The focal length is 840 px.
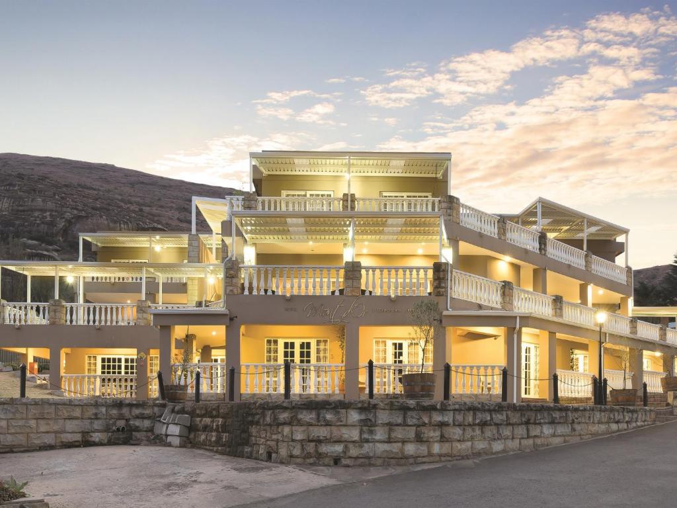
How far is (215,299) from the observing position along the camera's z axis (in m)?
38.3

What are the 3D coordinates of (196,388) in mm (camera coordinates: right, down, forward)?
(-3450, 3273, 20438)

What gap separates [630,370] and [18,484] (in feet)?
84.9

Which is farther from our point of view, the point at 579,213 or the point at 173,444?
the point at 579,213

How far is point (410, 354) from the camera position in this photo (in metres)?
28.1

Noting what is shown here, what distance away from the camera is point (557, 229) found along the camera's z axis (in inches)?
1521

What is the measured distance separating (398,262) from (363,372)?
6.56 m

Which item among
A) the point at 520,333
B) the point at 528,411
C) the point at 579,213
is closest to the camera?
the point at 528,411

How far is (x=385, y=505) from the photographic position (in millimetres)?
13797

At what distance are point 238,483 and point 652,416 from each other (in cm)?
1489

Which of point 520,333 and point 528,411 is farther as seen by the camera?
point 520,333

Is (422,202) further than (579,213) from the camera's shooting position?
No

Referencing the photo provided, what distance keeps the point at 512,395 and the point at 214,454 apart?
9545 millimetres

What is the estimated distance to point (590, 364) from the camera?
106 ft

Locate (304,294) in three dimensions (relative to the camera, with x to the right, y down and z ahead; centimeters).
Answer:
(-101, 119, 2502)

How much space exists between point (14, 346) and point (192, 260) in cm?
1248

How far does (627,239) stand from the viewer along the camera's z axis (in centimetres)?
3859

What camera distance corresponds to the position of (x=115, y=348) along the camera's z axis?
108 ft

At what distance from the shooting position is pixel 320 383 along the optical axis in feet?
75.8

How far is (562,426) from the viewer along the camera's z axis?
20.0 meters

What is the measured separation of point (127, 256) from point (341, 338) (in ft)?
81.7

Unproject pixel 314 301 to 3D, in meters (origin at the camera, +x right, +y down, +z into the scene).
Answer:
(-0.72, 1.40, 24.97)

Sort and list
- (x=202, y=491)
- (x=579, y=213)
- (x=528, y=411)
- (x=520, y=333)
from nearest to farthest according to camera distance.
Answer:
(x=202, y=491), (x=528, y=411), (x=520, y=333), (x=579, y=213)
